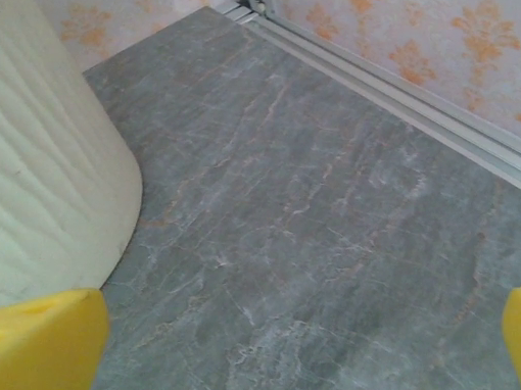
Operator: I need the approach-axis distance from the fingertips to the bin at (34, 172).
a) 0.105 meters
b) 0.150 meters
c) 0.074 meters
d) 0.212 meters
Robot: a
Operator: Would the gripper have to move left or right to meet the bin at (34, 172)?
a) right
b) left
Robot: b
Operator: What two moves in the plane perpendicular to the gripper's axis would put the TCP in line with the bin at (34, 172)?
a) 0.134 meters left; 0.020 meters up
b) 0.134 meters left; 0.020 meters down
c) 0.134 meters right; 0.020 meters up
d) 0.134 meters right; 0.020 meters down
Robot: b
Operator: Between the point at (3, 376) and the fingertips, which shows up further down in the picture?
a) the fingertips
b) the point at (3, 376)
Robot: b
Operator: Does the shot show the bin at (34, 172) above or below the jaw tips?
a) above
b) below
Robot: a
